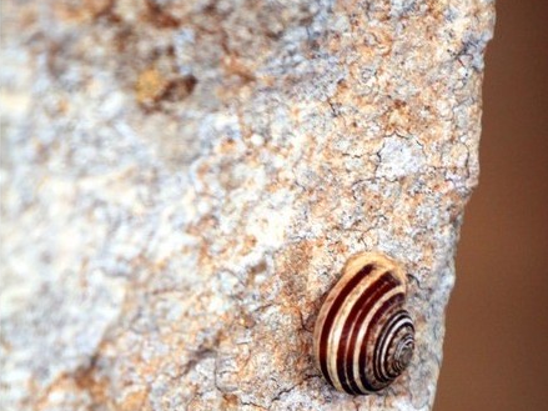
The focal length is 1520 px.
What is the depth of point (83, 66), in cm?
18.7
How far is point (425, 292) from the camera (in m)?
0.23
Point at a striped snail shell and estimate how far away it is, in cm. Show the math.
Pixel: (365, 326)
Opposite edges: (353, 392), (377, 252)
Apparent size = sqrt((377 - 353)^2 + (392 - 252)^2) = 142 px
Real size ≈ 2.0 cm
Depth = focal length * real size / apparent size = 1520 * 2.0 / 142 = 21.4 cm
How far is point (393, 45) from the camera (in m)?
0.21
